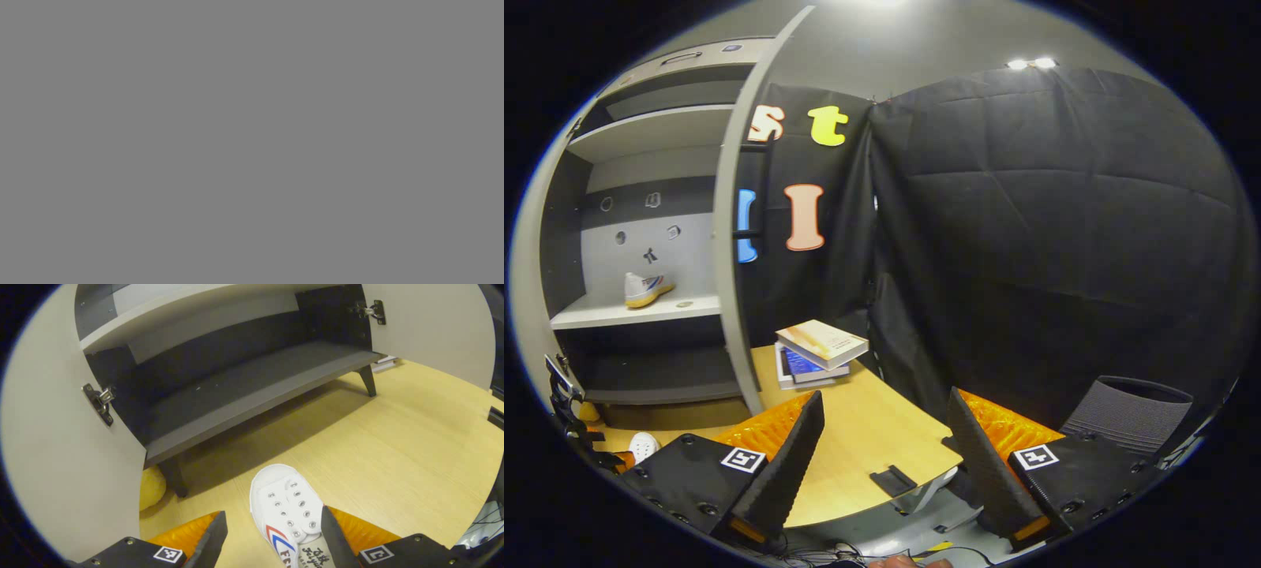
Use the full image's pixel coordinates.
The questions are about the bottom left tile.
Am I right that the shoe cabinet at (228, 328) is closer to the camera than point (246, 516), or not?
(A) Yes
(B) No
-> (B)
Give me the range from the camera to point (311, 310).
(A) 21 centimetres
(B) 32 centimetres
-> (B)
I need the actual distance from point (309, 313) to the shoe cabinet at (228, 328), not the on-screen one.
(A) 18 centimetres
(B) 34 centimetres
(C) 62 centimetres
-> (A)
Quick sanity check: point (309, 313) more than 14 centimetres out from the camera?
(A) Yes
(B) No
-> (A)
